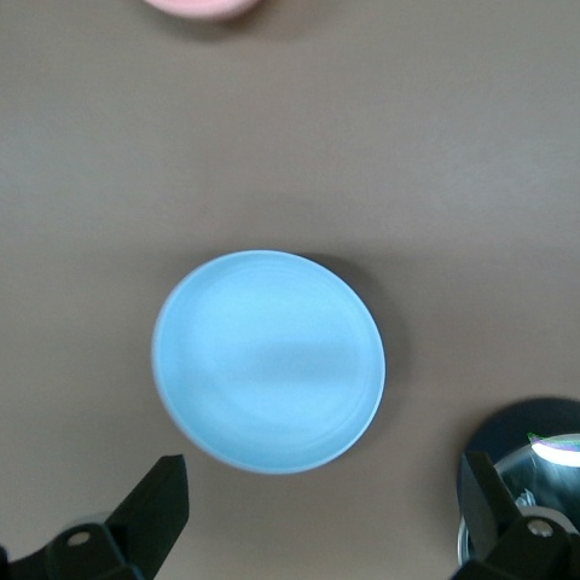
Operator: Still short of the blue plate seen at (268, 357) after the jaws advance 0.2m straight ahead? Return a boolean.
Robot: true
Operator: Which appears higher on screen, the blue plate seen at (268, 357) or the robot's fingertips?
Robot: The blue plate seen at (268, 357) is higher in the frame.
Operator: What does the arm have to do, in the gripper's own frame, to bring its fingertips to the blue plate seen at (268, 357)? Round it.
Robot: Move 6cm left, 3cm down and 25cm forward.
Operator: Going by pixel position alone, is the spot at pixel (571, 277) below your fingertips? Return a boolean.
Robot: False.
